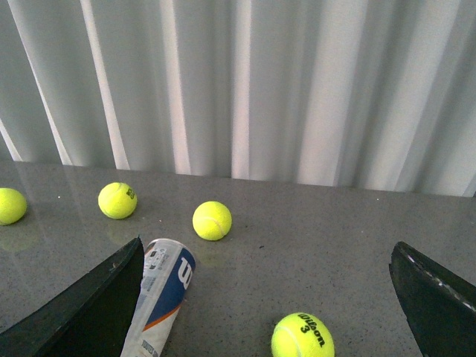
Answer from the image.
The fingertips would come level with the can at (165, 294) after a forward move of 16cm.
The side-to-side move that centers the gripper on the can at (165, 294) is 10cm to the left.
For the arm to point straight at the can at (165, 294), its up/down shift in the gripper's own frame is 22cm down.
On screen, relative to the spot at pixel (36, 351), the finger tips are higher.
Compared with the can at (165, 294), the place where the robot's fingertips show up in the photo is higher.
